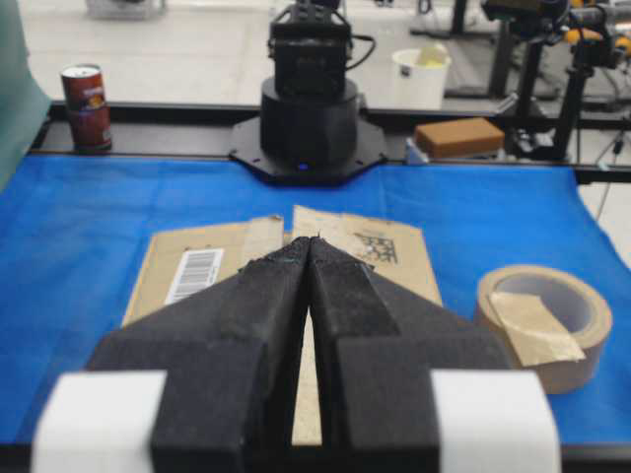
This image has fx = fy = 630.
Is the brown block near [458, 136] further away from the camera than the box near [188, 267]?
Yes
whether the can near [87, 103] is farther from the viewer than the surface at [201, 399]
Yes
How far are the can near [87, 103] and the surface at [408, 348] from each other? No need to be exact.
82 centimeters
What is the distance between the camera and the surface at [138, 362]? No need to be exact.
7 centimeters
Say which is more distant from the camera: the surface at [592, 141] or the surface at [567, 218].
The surface at [592, 141]
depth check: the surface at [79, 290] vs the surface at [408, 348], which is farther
The surface at [79, 290]
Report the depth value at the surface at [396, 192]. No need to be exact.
74 centimeters
